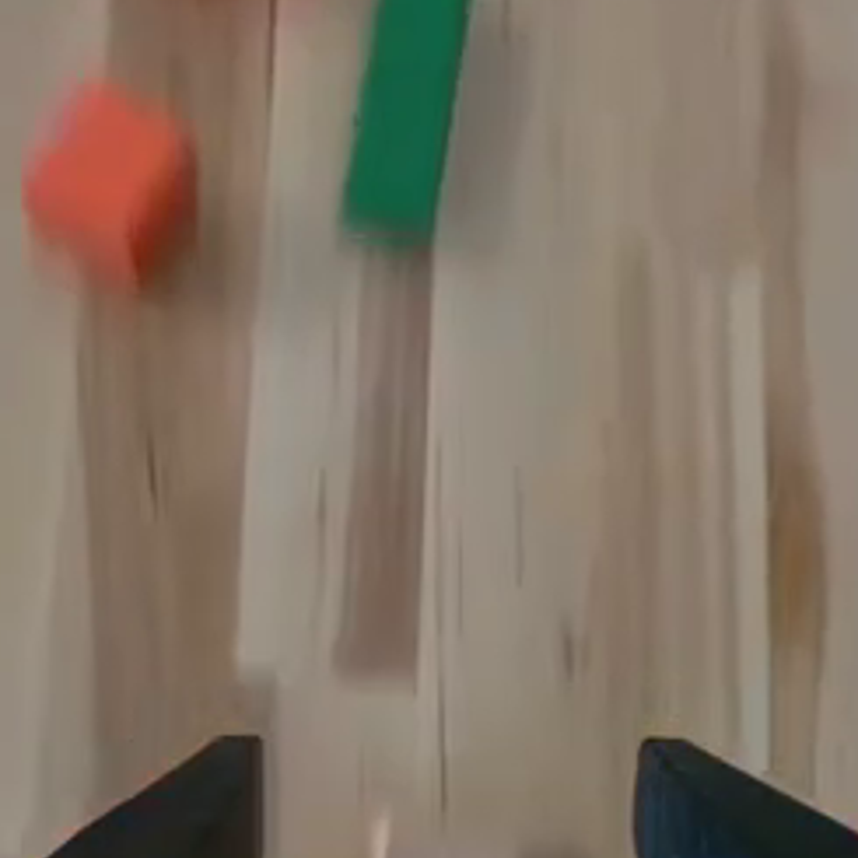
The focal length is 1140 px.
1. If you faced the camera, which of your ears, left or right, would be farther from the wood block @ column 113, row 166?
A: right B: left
B: left
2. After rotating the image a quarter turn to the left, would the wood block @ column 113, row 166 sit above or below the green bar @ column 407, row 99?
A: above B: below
B: below
